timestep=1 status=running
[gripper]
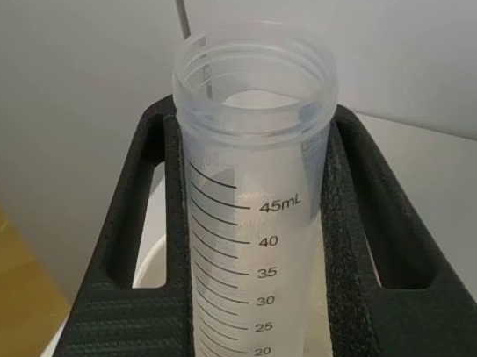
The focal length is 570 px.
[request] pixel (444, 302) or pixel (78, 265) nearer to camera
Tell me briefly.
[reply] Pixel (444, 302) is nearer.
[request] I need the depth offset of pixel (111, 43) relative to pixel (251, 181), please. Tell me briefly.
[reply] The gap is 314 millimetres.
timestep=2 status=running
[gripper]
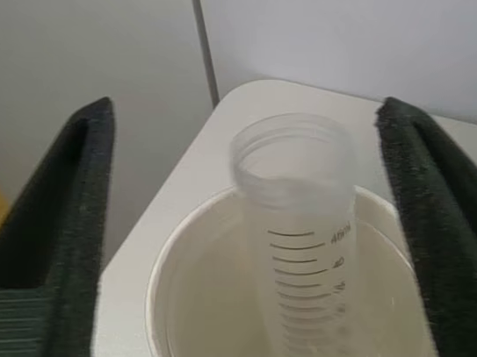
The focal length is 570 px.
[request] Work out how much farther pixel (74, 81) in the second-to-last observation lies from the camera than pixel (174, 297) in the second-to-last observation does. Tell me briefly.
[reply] by 426 millimetres
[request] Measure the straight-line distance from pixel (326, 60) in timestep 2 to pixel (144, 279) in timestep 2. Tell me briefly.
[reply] approx 164 millimetres
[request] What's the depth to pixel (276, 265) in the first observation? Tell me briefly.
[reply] Around 130 millimetres.
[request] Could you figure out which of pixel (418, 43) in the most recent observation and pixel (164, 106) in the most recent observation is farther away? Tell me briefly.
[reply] The farther one is pixel (164, 106) in the most recent observation.
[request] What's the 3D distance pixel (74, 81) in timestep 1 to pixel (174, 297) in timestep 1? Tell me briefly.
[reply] 461 millimetres
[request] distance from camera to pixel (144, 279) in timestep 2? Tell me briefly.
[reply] 280 millimetres.
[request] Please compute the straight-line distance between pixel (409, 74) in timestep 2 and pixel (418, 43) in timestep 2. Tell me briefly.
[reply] My estimate is 23 millimetres.
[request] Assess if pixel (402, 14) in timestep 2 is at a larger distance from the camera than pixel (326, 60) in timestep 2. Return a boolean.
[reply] false
